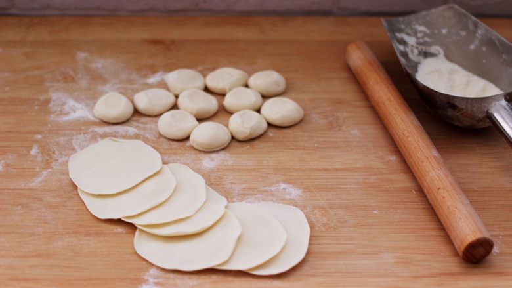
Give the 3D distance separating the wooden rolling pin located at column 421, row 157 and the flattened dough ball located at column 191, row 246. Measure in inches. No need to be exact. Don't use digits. Nine inches
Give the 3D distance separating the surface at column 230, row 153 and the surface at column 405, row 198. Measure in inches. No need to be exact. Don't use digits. Seven inches
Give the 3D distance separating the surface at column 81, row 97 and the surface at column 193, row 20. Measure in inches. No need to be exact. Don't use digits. Eight inches
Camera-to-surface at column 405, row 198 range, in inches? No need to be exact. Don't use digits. Thirty-one inches
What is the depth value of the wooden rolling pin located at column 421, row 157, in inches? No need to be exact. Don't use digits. Thirty-two inches
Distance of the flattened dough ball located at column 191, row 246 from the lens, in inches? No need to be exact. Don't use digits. Twenty-nine inches
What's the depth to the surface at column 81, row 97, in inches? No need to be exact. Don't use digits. Thirty-five inches
